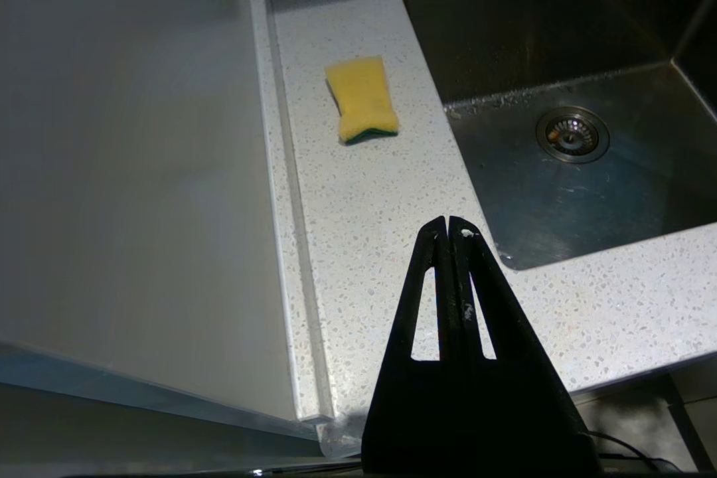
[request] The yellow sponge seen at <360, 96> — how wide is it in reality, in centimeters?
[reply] 5.2 centimeters
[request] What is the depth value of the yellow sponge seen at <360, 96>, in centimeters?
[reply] 41.6 centimeters
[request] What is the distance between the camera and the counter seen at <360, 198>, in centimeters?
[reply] 38.1 centimeters
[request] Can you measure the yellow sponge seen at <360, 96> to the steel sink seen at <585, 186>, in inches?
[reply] 15.5 inches
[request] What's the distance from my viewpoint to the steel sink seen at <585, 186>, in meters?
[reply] 0.651 meters
